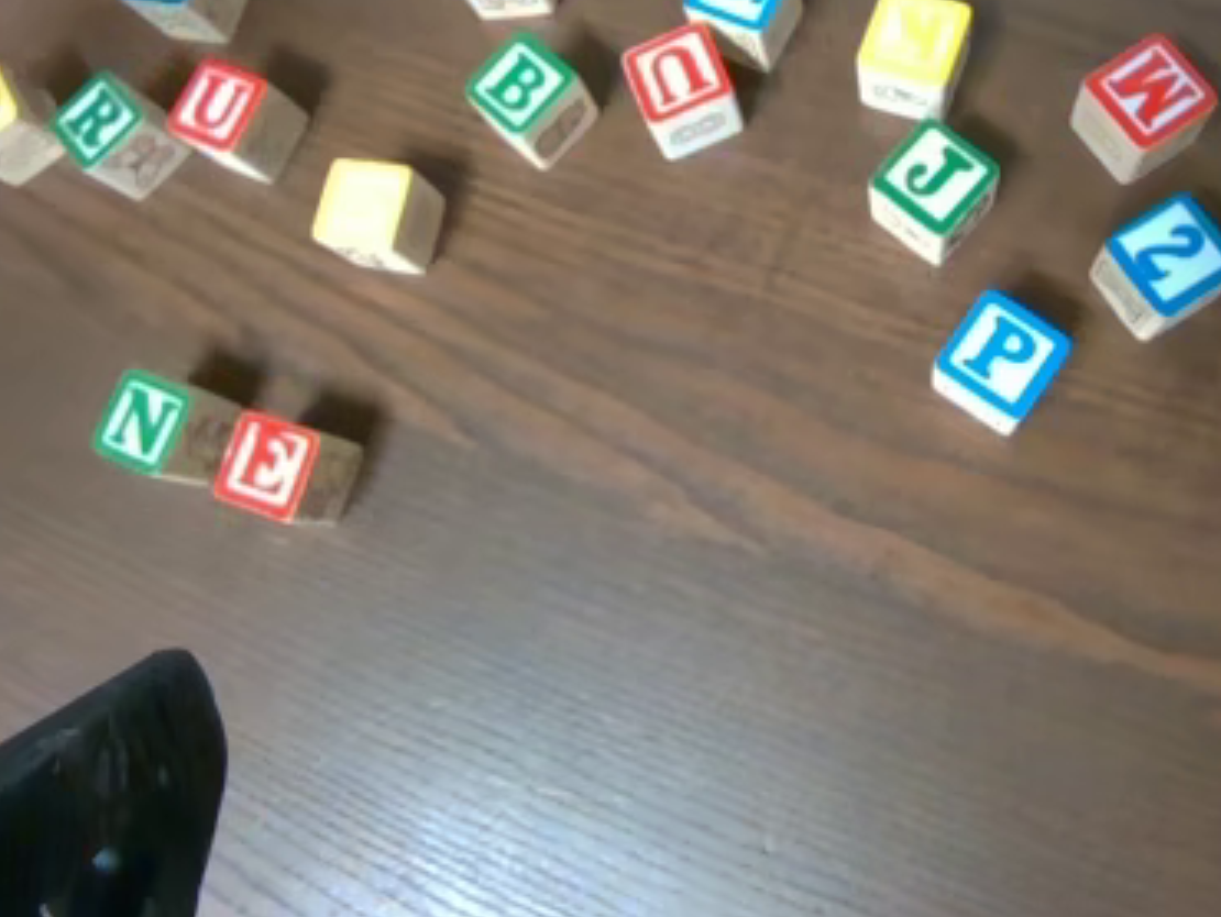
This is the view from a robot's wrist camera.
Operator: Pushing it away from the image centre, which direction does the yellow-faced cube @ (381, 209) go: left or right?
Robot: left
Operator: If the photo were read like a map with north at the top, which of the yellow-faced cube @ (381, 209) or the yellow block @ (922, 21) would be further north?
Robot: the yellow block
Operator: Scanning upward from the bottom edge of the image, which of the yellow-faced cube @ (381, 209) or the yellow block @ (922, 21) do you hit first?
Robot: the yellow-faced cube
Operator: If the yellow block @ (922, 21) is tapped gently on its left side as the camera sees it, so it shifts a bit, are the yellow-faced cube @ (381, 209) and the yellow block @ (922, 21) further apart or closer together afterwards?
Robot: further apart
